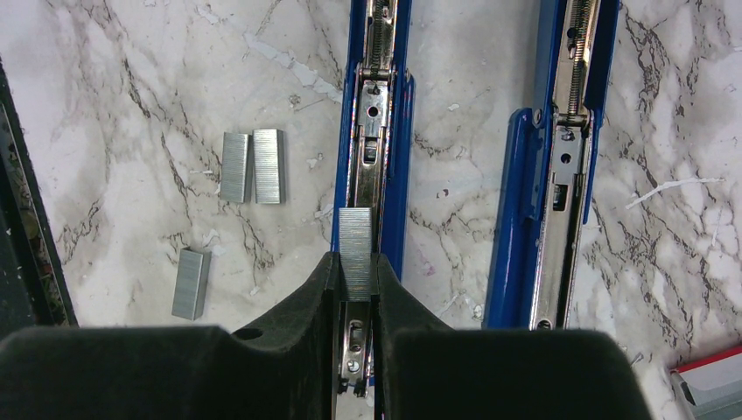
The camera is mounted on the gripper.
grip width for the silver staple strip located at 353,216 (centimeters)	1.1
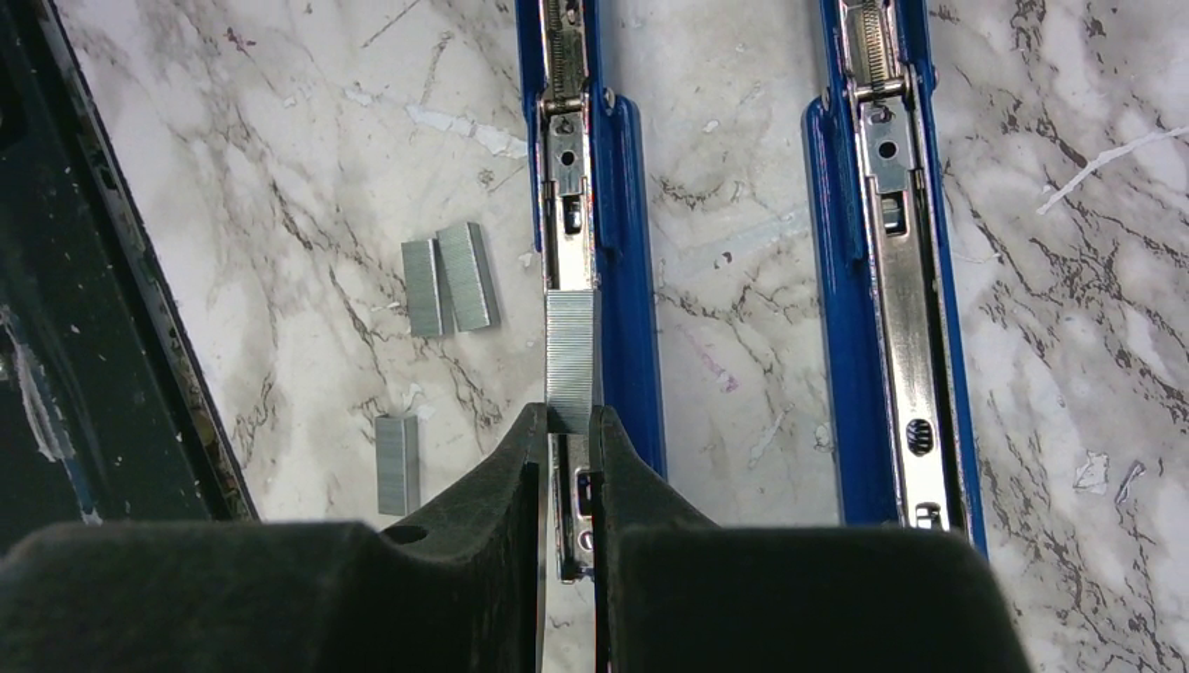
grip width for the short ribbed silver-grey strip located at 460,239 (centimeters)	1.5
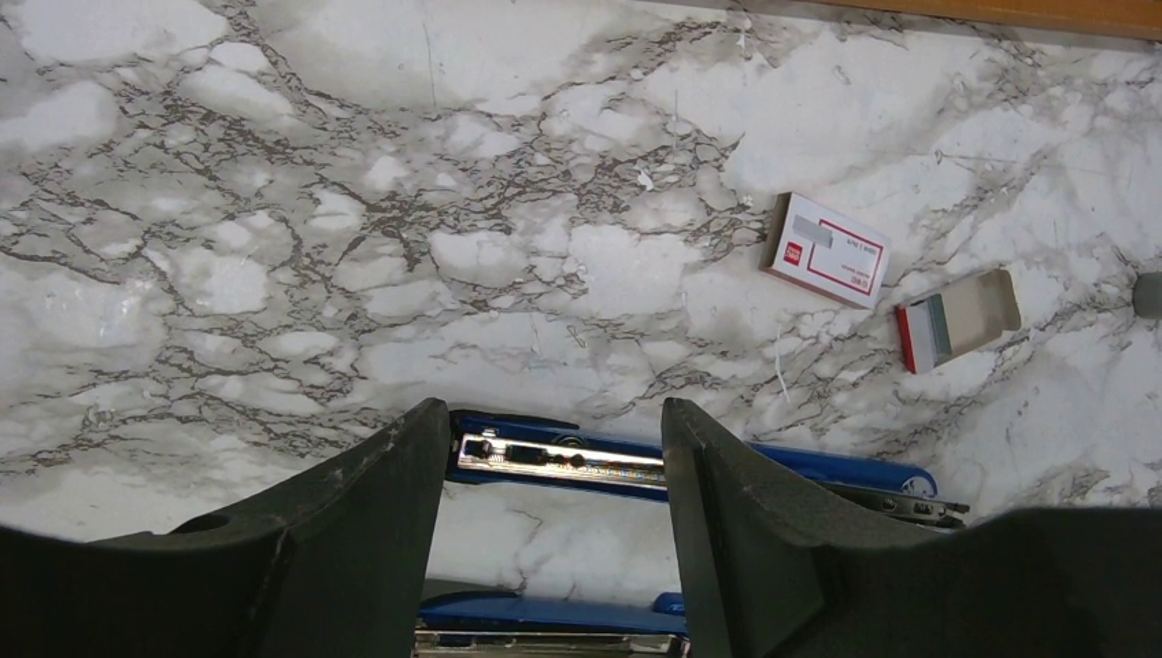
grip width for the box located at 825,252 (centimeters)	4.1
